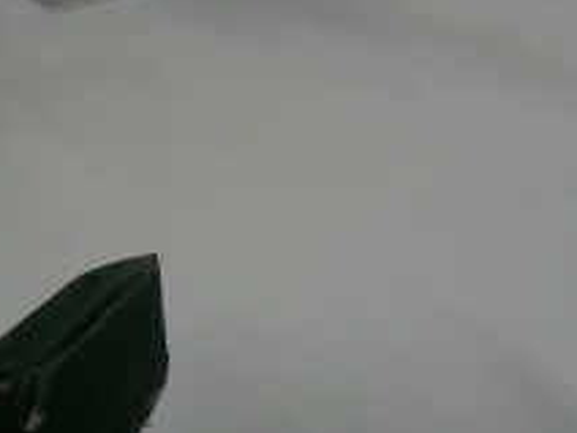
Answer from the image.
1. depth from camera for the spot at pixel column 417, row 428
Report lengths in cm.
15.4 centimetres
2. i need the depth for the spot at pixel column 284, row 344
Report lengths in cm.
17.8 centimetres
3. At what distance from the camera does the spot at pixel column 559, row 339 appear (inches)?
6.8 inches
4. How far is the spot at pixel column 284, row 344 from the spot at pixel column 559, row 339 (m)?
0.085 metres
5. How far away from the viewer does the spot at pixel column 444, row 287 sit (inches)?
7.5 inches
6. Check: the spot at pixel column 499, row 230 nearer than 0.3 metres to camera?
yes
